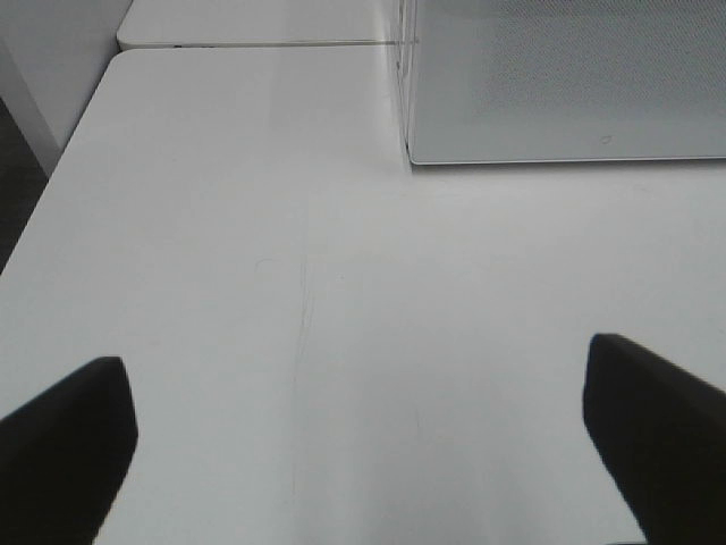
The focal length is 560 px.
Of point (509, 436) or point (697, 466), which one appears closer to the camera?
point (697, 466)

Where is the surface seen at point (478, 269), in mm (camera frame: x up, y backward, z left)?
(-18, -457, -96)

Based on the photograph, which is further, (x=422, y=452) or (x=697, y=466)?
(x=422, y=452)

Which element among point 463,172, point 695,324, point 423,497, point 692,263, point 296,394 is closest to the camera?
point 423,497

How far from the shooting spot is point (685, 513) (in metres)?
0.090

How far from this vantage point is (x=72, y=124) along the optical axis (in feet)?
1.923

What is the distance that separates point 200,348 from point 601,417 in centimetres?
34.2

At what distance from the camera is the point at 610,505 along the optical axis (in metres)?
0.336

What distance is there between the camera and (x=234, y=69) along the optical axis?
661mm

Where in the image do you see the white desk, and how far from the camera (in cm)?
(228,285), 44.9 cm

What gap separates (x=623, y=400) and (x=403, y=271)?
1.150ft

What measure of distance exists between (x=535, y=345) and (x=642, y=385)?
323mm

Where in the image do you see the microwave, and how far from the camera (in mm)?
(567, 85), 466 mm

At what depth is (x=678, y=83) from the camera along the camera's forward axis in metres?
0.467

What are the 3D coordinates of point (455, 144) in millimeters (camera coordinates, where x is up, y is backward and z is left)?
(93, -507, -85)

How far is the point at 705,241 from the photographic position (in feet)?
1.552

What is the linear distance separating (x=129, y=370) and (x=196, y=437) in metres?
0.076

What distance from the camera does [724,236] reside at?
47.7 centimetres

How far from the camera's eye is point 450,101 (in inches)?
18.48
